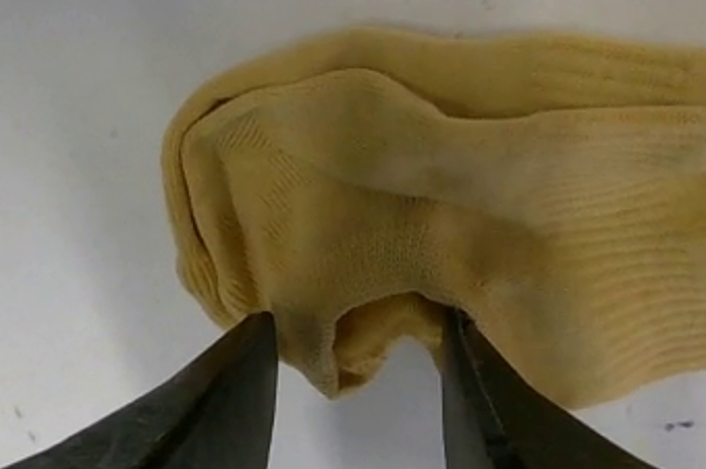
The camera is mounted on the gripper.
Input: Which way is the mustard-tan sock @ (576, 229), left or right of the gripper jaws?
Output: Right
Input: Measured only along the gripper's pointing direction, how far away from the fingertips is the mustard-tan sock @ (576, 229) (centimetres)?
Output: Approx. 0.9 centimetres
